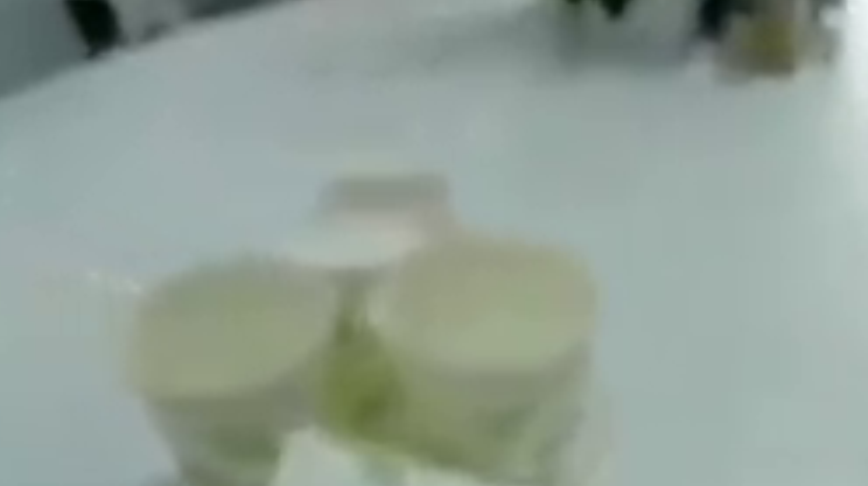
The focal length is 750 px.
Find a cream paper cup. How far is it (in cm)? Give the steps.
Location: (481, 323)
Opposite edges: (374, 334), (587, 377)
Apparent size = √((587 − 374)² + (377 − 334)²) = 217 px
Physical size ≈ 6.7 cm
Distance from the camera = focal length × physical size ÷ apparent size = 750 × 6.7 ÷ 217 = 23.2 cm
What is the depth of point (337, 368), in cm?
22.2
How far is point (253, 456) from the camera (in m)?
0.22
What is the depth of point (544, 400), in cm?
22.4
